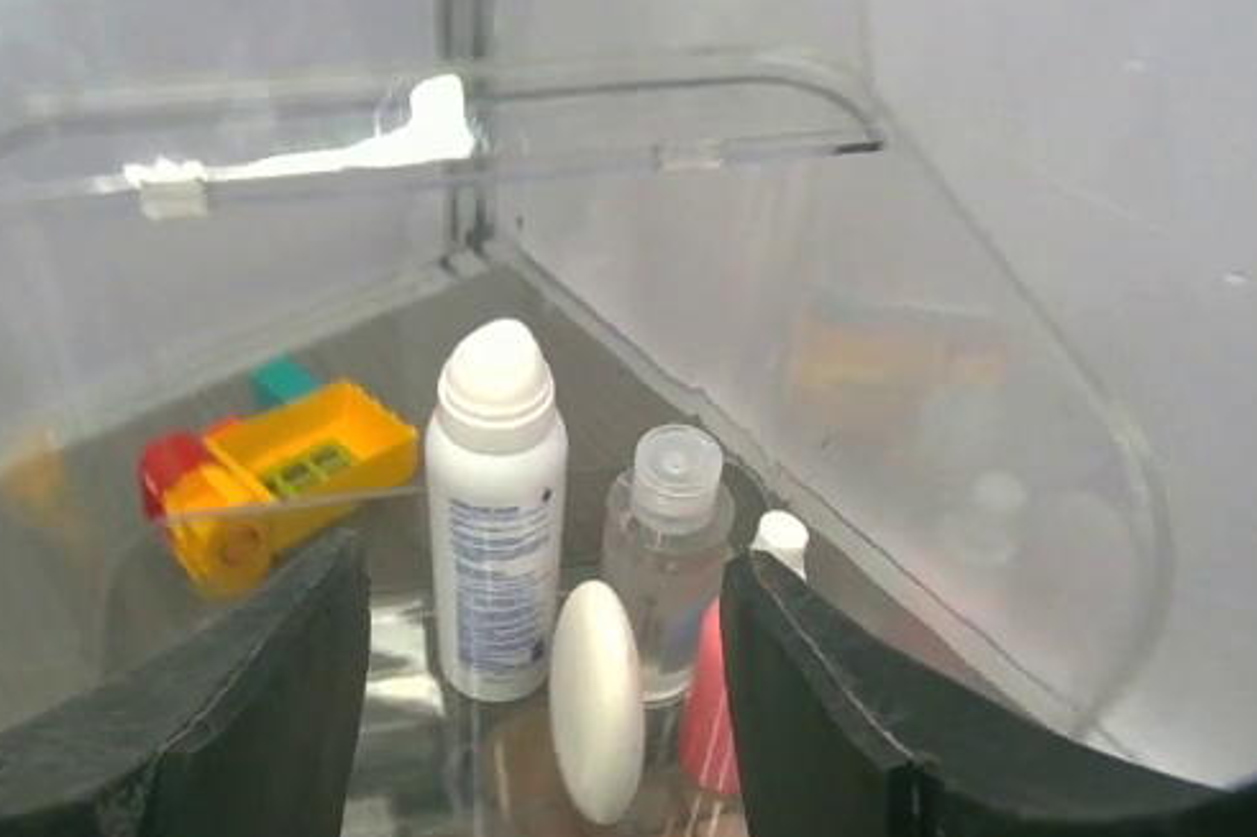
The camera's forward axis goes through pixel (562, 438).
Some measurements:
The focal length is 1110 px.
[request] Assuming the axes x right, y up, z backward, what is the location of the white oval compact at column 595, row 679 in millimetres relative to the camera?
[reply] 9, -69, -319
